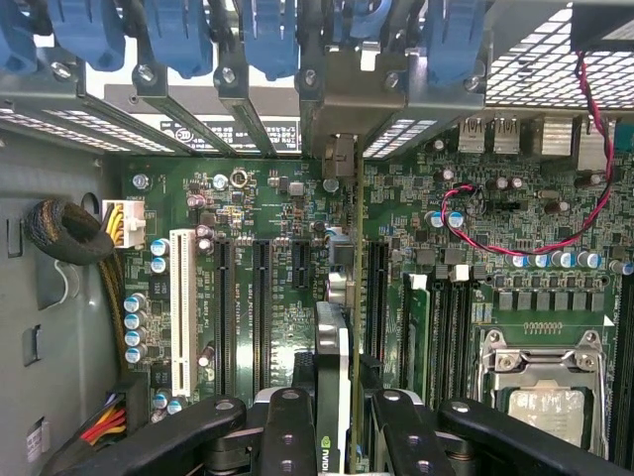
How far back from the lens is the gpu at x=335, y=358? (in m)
approximately 0.124 meters
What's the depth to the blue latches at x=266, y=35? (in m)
approximately 0.083 meters
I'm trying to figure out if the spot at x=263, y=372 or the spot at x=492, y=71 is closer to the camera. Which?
the spot at x=492, y=71
